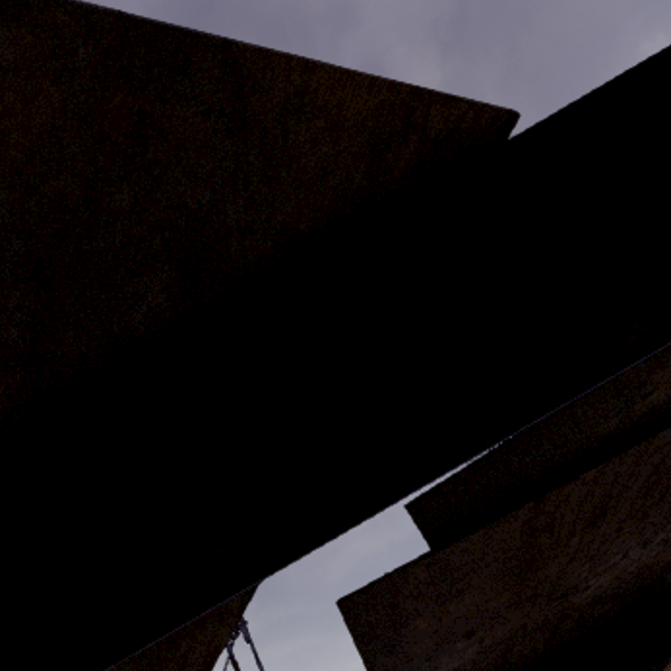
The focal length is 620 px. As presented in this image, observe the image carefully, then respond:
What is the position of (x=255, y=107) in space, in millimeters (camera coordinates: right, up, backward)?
(-134, 358, -982)

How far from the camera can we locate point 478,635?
376cm

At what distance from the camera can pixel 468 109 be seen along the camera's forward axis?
3.95 feet

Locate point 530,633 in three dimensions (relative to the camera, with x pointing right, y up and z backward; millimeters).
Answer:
(1243, -1976, -4311)

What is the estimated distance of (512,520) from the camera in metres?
2.74

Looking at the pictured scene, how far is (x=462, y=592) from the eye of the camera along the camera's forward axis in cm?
309

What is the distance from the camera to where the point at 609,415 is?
8.66 feet

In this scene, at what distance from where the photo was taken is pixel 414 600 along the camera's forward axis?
286 cm

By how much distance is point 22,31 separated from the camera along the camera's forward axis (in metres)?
0.75

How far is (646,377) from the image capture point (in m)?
2.55

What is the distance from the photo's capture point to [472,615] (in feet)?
11.3
